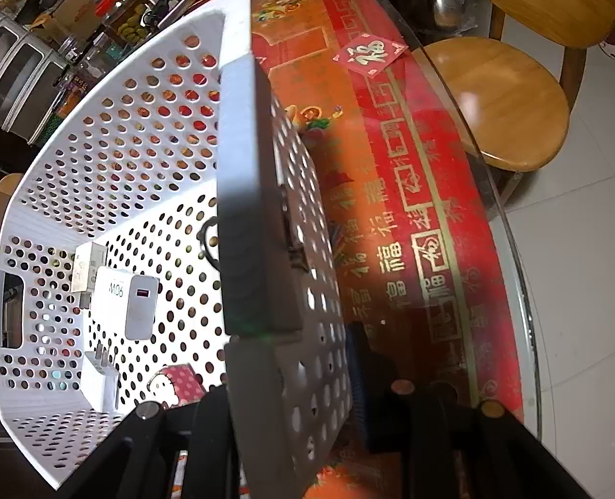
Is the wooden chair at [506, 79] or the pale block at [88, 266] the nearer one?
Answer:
The pale block
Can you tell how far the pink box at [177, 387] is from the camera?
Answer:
Approximately 0.181 m
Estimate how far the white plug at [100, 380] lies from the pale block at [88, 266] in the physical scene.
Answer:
Approximately 0.110 m
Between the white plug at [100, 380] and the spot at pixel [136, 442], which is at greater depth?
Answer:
The white plug at [100, 380]
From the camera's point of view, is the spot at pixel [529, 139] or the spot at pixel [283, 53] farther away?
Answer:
The spot at pixel [529, 139]
